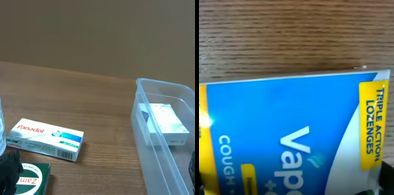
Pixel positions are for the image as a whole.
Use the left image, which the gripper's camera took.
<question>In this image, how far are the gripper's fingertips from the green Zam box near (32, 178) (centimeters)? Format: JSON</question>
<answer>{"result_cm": 17.8}</answer>
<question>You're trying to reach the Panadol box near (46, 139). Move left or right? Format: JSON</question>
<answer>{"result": "left"}</answer>
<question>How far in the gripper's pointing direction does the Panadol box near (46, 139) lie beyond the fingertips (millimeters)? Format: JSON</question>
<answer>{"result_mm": 156}</answer>
